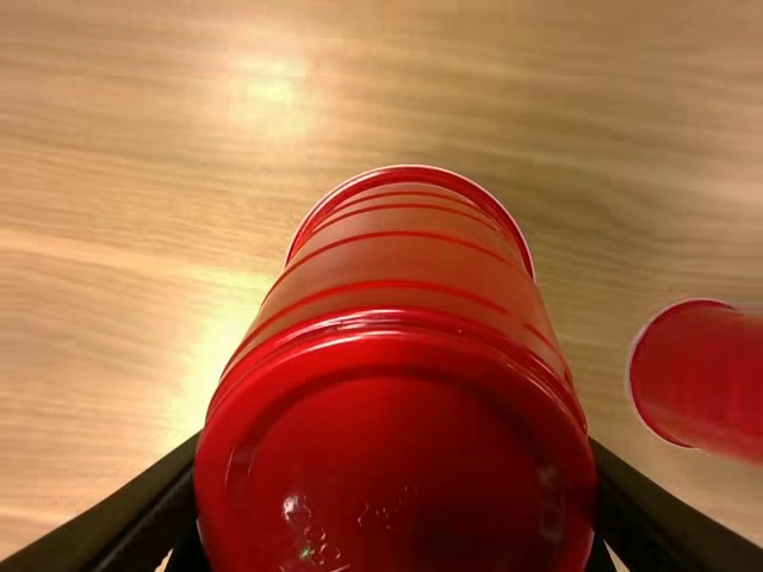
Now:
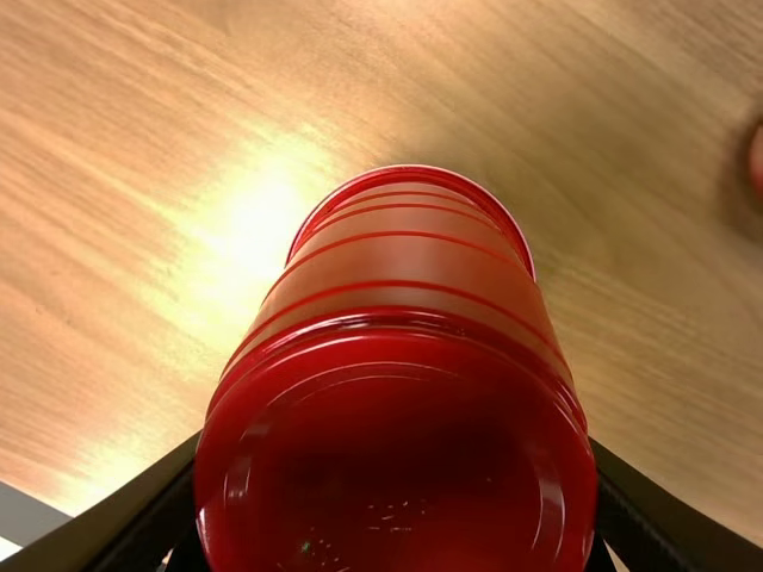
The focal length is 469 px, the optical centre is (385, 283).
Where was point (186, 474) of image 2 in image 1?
on the gripper
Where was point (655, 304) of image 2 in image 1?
hidden
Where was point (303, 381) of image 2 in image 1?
moved
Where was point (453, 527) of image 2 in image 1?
moved
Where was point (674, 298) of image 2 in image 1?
hidden
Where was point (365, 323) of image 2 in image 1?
moved
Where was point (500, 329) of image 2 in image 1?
on the gripper
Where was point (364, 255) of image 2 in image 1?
moved
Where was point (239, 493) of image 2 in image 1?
moved
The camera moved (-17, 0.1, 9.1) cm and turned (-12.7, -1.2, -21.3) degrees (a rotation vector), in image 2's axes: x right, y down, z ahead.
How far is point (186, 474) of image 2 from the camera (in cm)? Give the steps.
In image 1: it moves with the camera, so can't triangulate
Depth by eye ≈ 6.8 cm
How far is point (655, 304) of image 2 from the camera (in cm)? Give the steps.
In image 1: hidden, so can't triangulate
Depth by eye ≈ 21.0 cm
